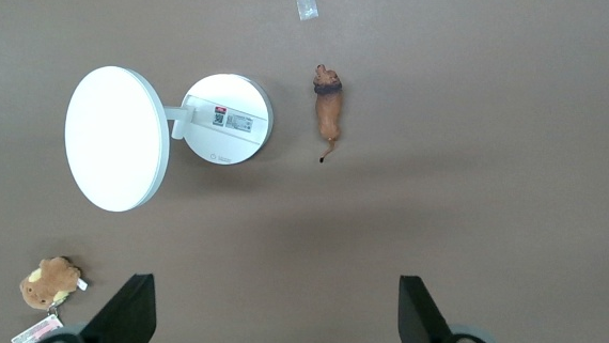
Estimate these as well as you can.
Input: Report the longest visible dimension of the tan plush toy @ (46, 289). Report lengths in centimetres.
Output: Around 8.2 cm.
Input: Quick check: the tan plush toy @ (46, 289) wider than 9 cm?
Output: No.
